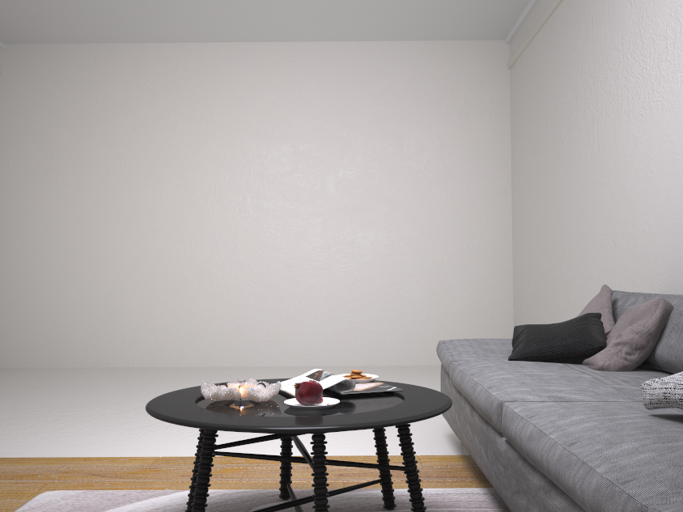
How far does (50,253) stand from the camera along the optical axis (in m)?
7.07

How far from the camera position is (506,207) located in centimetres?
706

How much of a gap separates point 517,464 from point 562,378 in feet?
2.15

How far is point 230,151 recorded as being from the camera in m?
7.09

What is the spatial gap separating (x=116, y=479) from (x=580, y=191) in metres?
3.57

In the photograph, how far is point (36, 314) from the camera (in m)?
7.05

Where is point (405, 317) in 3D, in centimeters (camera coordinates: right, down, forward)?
(63, 60, 702)

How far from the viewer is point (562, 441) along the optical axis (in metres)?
1.70

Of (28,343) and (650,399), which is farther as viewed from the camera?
(28,343)

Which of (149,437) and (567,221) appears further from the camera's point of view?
(567,221)

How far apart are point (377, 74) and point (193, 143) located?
1.94 meters

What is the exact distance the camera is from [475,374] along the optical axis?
2.88 metres

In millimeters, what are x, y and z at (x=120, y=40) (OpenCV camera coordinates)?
(-2184, -2123, 7071)

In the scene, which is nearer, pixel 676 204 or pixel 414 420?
pixel 414 420

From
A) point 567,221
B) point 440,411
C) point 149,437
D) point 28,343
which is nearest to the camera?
point 440,411

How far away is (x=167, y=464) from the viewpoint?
318 centimetres

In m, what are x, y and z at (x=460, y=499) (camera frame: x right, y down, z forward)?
(0.43, 0.89, 2.61)

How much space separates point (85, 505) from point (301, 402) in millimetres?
1021

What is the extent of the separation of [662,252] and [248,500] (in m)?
2.46

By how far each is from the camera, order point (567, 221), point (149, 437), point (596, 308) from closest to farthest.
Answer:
point (596, 308) < point (149, 437) < point (567, 221)

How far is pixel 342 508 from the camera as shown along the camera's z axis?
251cm

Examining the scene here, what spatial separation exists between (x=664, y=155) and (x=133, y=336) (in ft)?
16.9

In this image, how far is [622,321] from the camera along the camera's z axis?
3.12m
